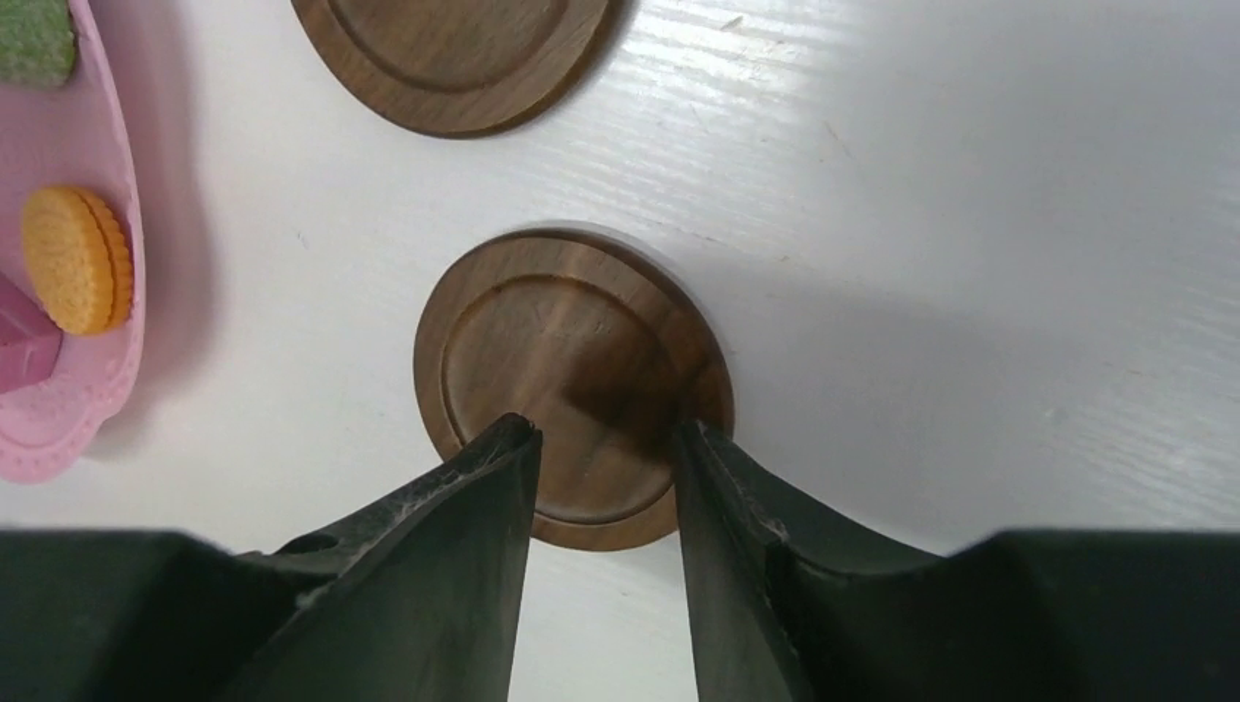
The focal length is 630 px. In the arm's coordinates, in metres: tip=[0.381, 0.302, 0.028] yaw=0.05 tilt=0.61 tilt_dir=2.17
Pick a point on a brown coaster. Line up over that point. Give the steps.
Brown coaster: at (571, 344)
Where the gripper would land: (619, 406)
Offset right in the image ≈ -0.014 m
Offset up in the image ≈ 0.015 m
Image right, in the arm's axes = (cos(yaw), sin(yaw)) = (cos(0.05), sin(0.05)) = (0.999, 0.050)
Image up, in the arm's axes = (-sin(yaw), cos(yaw)) = (-0.050, 0.999)
Move = offset right * image right + offset up * image up = -0.014 * (0.999, 0.050) + 0.015 * (-0.050, 0.999) = (-0.015, 0.014) m
Target = tip + move = (0.381, 0.302) + (-0.015, 0.014) = (0.366, 0.316) m
Length of the move = sqrt((-0.015)^2 + 0.014^2) = 0.021 m
Lined up before the move (within 0.02 m)? 0.021 >= 0.02, so no
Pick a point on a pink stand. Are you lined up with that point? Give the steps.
Pink stand: at (79, 146)
Where the gripper would land: (619, 406)
Offset right in the image ≈ -0.178 m
Offset up in the image ≈ 0.059 m
Image right, in the arm's axes = (cos(yaw), sin(yaw)) = (cos(0.05), sin(0.05)) = (0.999, 0.050)
Image up, in the arm's axes = (-sin(yaw), cos(yaw)) = (-0.050, 0.999)
Move = offset right * image right + offset up * image up = -0.178 * (0.999, 0.050) + 0.059 * (-0.050, 0.999) = (-0.181, 0.050) m
Target = tip + move = (0.381, 0.302) + (-0.181, 0.050) = (0.200, 0.352) m
Length of the move = sqrt((-0.181)^2 + 0.050^2) = 0.188 m
Lined up (within 0.02 m)? 0.188 >= 0.02, so no
